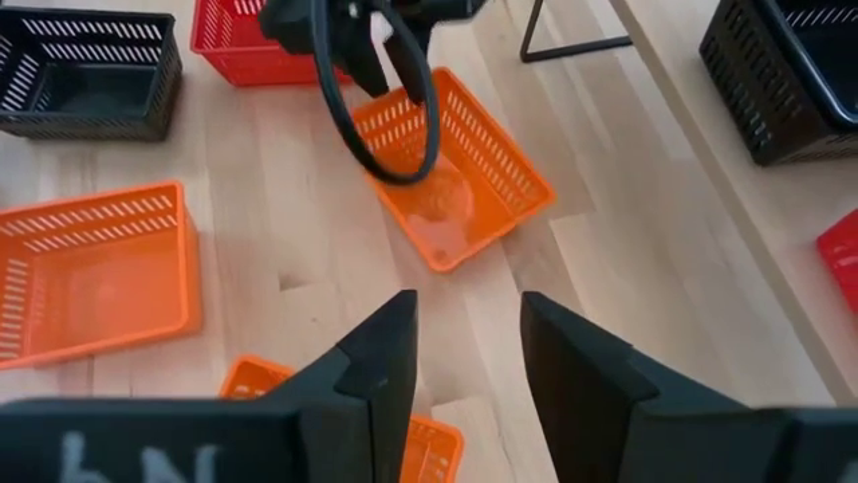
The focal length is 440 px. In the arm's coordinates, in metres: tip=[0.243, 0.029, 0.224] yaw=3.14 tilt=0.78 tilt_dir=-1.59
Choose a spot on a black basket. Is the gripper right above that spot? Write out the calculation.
Black basket: at (779, 47)
Spot straight below the gripper: (436, 396)
Error right in the picture ≈ 0.158 m
Error up in the picture ≈ 0.140 m
Picture right, in the arm's axes = (cos(yaw), sin(yaw)) = (cos(3.14), sin(3.14)) = (-1.000, 0.002)
Picture up, in the arm's axes = (-sin(yaw), cos(yaw)) = (-0.002, -1.000)
Move = error right × picture right + error up × picture up = 0.158 × (-1.000, 0.002) + 0.140 × (-0.002, -1.000) = (-0.158, -0.140) m
Goal = tip + move = (0.243, 0.029) + (-0.158, -0.140) = (0.085, -0.111) m
Distance to move = √((-0.158)² + (-0.140)²) = 0.211 m
Lined up (within 0.02 m)? 0.211 ≥ 0.02, so no
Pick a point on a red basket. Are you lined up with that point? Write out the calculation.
Red basket: at (251, 61)
Spot straight below the gripper: (436, 396)
Error right in the picture ≈ -0.168 m
Error up in the picture ≈ 0.283 m
Picture right, in the arm's axes = (cos(yaw), sin(yaw)) = (cos(3.14), sin(3.14)) = (-1.000, 0.002)
Picture up, in the arm's axes = (-sin(yaw), cos(yaw)) = (-0.002, -1.000)
Move = error right × picture right + error up × picture up = -0.168 × (-1.000, 0.002) + 0.283 × (-0.002, -1.000) = (0.167, -0.283) m
Goal = tip + move = (0.243, 0.029) + (0.167, -0.283) = (0.410, -0.254) m
Distance to move = √(0.167² + (-0.283)²) = 0.329 m
Lined up (within 0.02 m)? 0.329 ≥ 0.02, so no
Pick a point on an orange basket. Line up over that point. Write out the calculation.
Orange basket: at (99, 262)
Spot straight below the gripper: (436, 396)
Error right in the picture ≈ -0.276 m
Error up in the picture ≈ 0.101 m
Picture right, in the arm's axes = (cos(yaw), sin(yaw)) = (cos(3.14), sin(3.14)) = (-1.000, 0.002)
Picture up, in the arm's axes = (-sin(yaw), cos(yaw)) = (-0.002, -1.000)
Move = error right × picture right + error up × picture up = -0.276 × (-1.000, 0.002) + 0.101 × (-0.002, -1.000) = (0.276, -0.102) m
Goal = tip + move = (0.243, 0.029) + (0.276, -0.102) = (0.519, -0.073) m
Distance to move = √(0.276² + (-0.102)²) = 0.294 m
Already lined up (within 0.02 m)? 0.294 ≥ 0.02, so no
